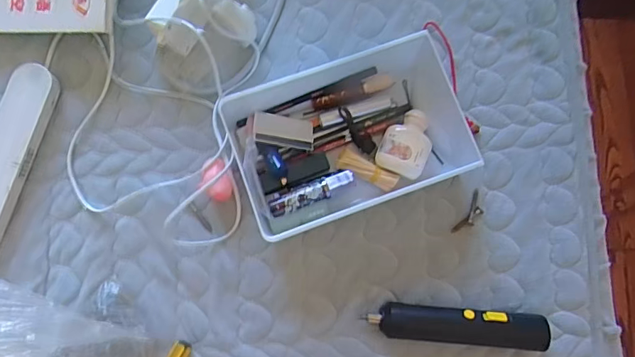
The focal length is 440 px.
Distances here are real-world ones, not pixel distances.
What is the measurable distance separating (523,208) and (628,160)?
0.685m

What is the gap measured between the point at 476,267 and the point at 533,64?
0.239 meters

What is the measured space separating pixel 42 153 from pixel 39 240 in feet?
0.298

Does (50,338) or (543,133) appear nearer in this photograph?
(50,338)

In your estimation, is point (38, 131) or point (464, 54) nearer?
point (38, 131)

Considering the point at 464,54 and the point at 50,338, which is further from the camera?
the point at 464,54

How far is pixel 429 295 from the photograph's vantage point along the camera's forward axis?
46.0cm

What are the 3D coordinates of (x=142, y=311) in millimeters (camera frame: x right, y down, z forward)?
(-175, 133, 443)

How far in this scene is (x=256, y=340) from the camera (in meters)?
0.445

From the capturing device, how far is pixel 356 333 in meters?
0.448

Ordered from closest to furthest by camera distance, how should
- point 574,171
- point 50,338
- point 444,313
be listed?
point 50,338 < point 444,313 < point 574,171

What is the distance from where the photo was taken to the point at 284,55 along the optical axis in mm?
496

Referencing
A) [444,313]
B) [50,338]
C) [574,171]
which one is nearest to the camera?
[50,338]

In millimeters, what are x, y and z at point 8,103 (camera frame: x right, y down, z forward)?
(-306, -74, 438)

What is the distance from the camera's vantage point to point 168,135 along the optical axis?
477 mm

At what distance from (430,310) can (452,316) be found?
0.023m

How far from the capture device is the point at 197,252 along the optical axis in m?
0.453

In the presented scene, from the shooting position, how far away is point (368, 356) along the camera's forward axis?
17.54 inches

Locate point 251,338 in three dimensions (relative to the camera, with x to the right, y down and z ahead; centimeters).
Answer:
(-6.6, 16.1, 44.5)

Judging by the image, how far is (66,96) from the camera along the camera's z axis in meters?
0.470

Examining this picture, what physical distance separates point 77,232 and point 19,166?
85mm

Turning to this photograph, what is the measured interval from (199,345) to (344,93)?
297 mm

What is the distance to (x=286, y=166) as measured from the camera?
459 mm
